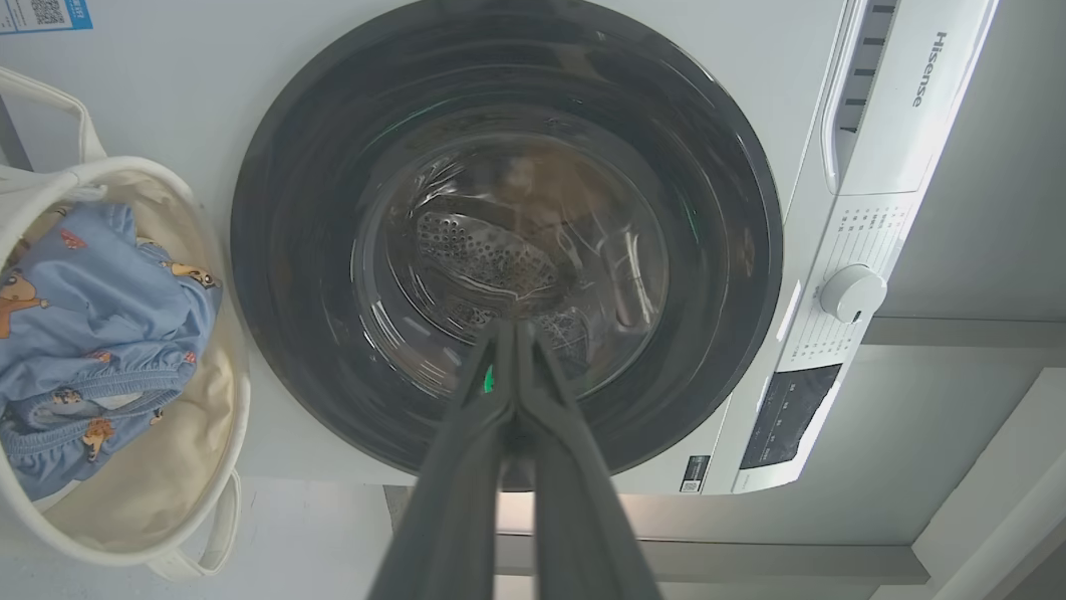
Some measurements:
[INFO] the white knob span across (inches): 2.1
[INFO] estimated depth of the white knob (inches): 18.0
